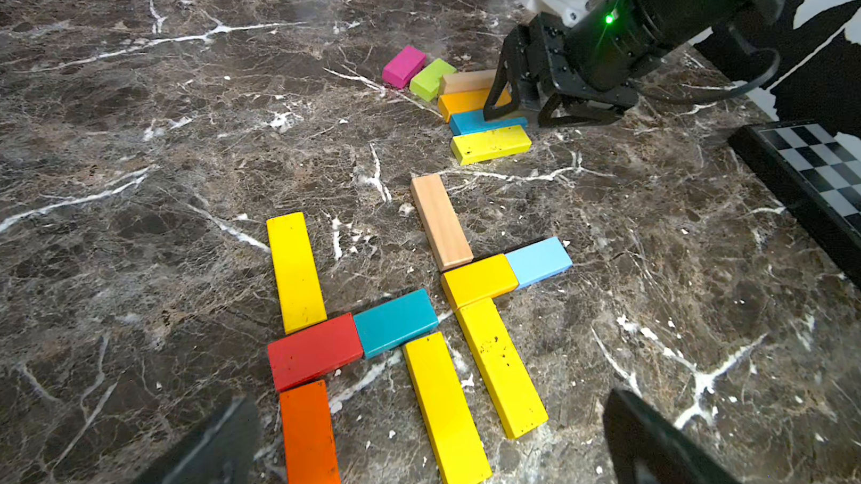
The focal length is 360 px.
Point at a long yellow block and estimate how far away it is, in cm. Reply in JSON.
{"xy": [486, 278], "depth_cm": 30.1}
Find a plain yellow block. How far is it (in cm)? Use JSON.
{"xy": [302, 303], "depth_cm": 26.5}
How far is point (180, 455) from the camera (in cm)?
7.1
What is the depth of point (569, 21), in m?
0.31
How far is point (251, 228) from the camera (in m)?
0.30
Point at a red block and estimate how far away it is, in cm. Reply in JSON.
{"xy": [312, 352], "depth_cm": 24.7}
